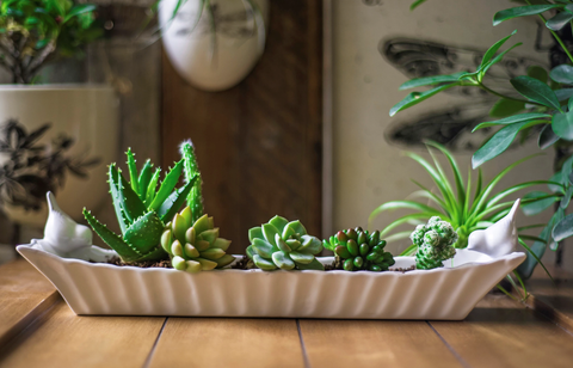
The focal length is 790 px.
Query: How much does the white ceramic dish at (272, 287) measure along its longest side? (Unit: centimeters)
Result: Probably 38.6 centimeters.
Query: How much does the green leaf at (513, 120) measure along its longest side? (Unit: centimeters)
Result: Probably 6.5 centimeters.
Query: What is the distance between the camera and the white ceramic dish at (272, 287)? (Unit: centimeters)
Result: The white ceramic dish at (272, 287) sits about 62.0 centimeters away.
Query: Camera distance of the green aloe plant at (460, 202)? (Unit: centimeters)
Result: Maybe 75.5 centimeters.
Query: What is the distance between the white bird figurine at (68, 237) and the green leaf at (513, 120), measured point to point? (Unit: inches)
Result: Around 15.1 inches.
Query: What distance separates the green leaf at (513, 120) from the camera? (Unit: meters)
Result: Its depth is about 0.644 meters.
